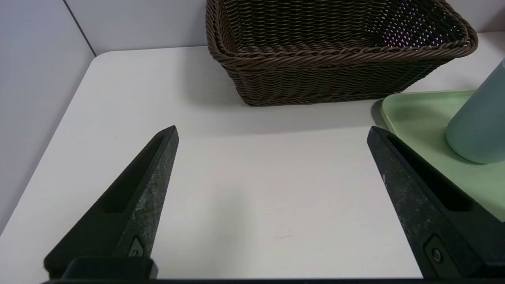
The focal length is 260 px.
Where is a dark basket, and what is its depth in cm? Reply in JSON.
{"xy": [315, 78], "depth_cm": 29.4}
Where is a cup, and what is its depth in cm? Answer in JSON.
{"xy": [479, 126], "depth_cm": 25.7}
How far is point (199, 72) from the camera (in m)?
0.394
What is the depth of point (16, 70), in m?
0.282
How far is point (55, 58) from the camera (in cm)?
34.2
